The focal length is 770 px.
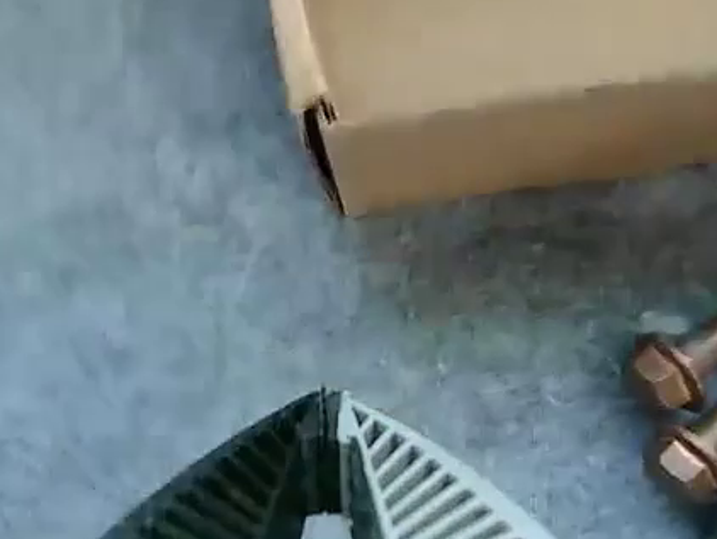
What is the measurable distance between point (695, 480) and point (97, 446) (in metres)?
0.13

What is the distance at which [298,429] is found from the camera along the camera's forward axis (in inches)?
4.43

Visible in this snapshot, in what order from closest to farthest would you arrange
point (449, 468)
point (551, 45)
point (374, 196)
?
point (449, 468) → point (374, 196) → point (551, 45)

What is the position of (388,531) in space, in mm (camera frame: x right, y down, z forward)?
(4, 31, 91)

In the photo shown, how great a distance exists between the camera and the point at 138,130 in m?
0.20

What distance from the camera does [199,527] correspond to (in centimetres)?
9.2

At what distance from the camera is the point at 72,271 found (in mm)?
188

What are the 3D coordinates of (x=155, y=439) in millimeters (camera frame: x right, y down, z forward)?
(-47, 39, 176)

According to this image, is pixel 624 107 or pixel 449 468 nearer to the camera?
pixel 449 468

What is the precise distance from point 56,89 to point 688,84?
0.493ft

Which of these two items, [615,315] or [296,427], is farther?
[615,315]

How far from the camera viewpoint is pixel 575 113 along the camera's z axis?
0.14 metres

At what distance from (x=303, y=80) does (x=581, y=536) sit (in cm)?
11.6

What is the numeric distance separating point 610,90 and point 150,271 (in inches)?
4.45

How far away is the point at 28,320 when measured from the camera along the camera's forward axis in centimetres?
18.6

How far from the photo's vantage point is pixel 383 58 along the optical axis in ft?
0.64

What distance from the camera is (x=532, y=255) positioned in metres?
0.18

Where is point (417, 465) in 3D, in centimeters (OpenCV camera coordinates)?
(0.8, 2.6, 10.2)

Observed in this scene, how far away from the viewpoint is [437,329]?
0.18 m

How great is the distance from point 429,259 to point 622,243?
0.05 metres

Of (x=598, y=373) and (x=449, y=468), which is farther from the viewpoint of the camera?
(x=598, y=373)

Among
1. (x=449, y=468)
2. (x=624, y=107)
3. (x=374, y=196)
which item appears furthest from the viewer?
(x=374, y=196)

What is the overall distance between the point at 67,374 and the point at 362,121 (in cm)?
10.1
